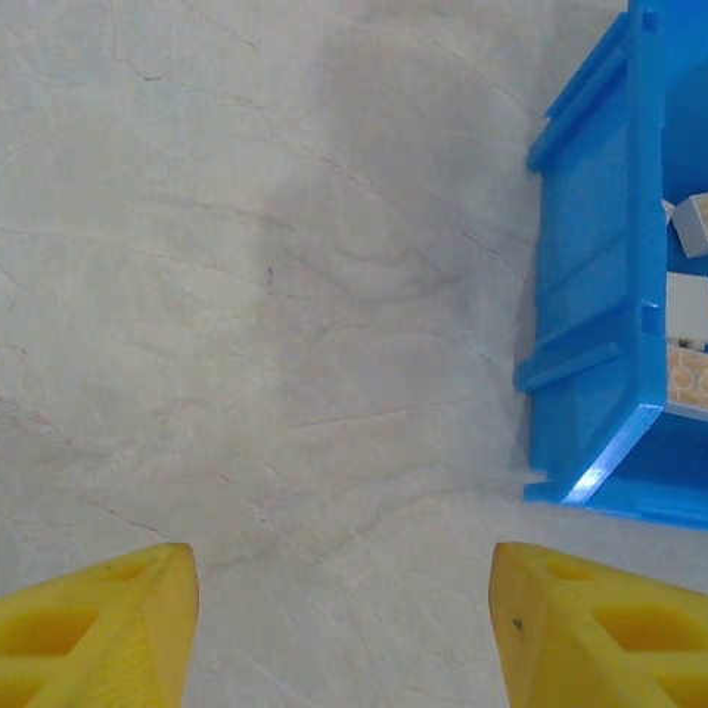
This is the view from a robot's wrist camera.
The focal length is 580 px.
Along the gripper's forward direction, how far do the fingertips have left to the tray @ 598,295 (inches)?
6.6 inches
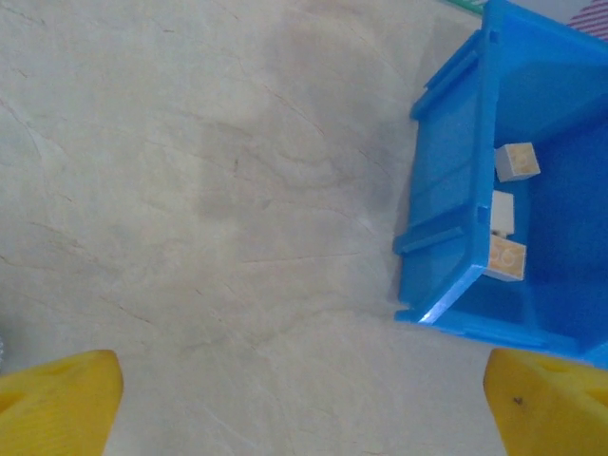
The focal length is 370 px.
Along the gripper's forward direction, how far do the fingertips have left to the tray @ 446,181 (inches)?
7.8 inches
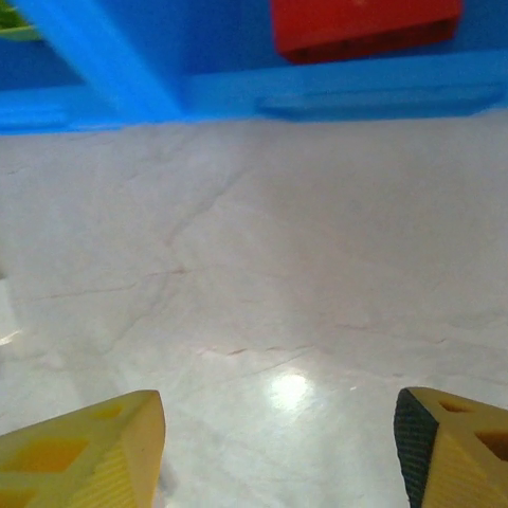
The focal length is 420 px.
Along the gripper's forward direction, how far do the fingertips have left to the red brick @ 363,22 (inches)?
3.7 inches
